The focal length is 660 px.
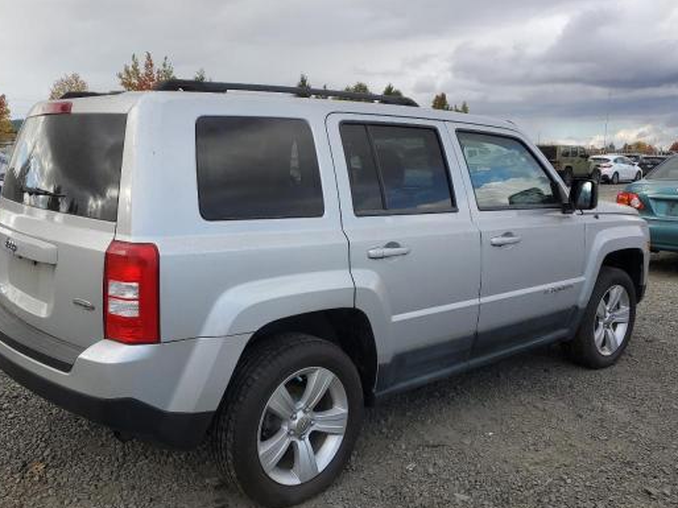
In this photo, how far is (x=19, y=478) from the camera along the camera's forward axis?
10.2ft

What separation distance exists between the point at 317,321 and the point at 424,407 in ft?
4.33

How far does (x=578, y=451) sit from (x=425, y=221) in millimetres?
1517

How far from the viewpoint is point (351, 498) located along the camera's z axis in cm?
308

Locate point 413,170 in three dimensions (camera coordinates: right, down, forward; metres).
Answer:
(0.39, -0.44, 3.52)

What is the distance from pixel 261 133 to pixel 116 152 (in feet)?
2.08

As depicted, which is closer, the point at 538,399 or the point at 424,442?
the point at 424,442

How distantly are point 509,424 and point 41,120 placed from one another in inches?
120

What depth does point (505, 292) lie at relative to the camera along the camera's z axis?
3880 mm

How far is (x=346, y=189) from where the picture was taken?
3.12 meters

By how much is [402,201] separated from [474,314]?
806mm

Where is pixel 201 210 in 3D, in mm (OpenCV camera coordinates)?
(-548, -173, 2605)

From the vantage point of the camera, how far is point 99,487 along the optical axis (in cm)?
308

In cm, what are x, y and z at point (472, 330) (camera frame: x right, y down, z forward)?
(76, 43, 373)

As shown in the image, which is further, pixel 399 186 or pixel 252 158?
pixel 399 186

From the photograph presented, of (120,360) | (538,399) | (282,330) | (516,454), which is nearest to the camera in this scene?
(120,360)

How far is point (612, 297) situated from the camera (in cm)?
488

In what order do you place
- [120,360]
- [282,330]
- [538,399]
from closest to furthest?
1. [120,360]
2. [282,330]
3. [538,399]

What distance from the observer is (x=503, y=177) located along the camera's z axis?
405 cm

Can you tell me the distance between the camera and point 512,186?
4085 millimetres

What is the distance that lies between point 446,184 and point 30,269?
7.05 feet

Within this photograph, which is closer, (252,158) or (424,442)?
(252,158)

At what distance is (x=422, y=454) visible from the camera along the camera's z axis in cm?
352
